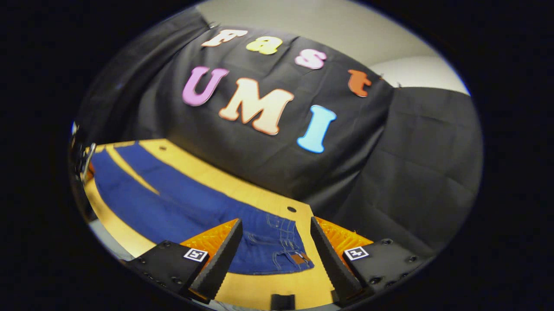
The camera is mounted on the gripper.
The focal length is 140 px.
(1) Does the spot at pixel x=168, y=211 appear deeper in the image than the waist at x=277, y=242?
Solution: No.
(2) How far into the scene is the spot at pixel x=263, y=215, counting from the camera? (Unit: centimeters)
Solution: 53.4 cm.
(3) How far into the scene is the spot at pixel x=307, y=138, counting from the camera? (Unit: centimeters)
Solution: 76.5 cm.
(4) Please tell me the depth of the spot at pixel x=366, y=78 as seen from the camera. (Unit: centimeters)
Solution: 65.1 cm.
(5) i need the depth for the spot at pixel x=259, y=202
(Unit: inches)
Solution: 25.8 in.
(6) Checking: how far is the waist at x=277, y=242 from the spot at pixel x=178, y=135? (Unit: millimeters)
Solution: 873 mm.
